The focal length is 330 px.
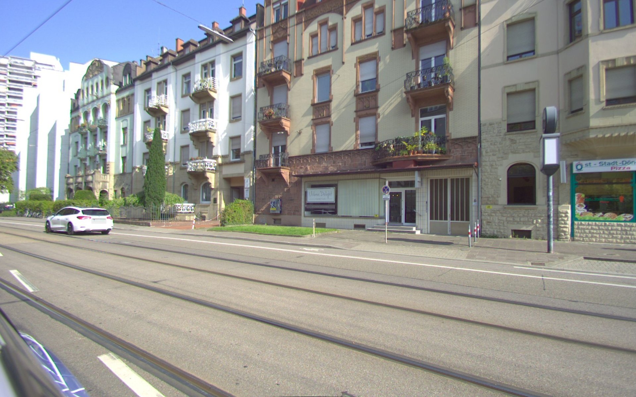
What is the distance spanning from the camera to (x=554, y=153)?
37.5 ft

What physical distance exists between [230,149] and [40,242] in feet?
55.8

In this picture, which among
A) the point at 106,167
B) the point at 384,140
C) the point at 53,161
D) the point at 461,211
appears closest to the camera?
the point at 461,211

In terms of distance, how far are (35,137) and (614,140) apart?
82.2m

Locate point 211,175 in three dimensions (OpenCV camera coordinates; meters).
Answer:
(-8.86, -1.87, 28.77)

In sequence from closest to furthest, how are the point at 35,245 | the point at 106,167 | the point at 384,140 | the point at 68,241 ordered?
the point at 35,245 → the point at 68,241 → the point at 384,140 → the point at 106,167

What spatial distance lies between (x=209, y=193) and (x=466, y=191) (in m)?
21.8

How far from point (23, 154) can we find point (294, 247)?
3154 inches

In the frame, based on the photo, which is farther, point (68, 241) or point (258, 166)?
point (258, 166)

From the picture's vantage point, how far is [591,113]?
44.4ft

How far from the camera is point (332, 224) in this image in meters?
22.0

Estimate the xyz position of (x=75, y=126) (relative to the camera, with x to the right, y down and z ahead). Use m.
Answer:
(-35.59, -10.35, 49.48)

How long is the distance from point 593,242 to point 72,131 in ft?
202

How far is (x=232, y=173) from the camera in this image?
27.7 m

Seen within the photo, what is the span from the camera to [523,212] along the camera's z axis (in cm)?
1572

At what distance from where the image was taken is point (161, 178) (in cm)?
2576

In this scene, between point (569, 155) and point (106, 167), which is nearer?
point (569, 155)

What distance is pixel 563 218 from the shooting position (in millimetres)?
14749

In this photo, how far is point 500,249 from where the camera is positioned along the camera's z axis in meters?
12.7

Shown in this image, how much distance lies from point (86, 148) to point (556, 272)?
2147 inches

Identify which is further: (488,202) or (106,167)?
(106,167)

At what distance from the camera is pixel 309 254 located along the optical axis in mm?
11611

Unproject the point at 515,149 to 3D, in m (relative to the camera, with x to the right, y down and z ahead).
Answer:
(9.84, -2.28, 16.06)
